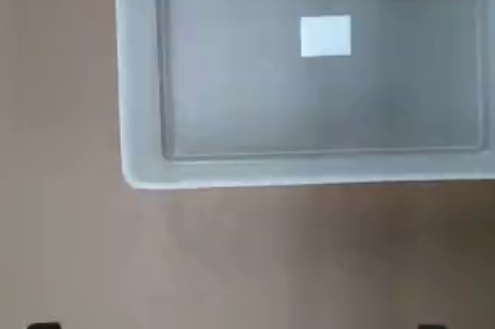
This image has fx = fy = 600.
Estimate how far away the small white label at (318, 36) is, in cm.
54.0
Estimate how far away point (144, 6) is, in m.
0.507
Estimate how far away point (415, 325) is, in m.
0.563
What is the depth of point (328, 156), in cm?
55.2
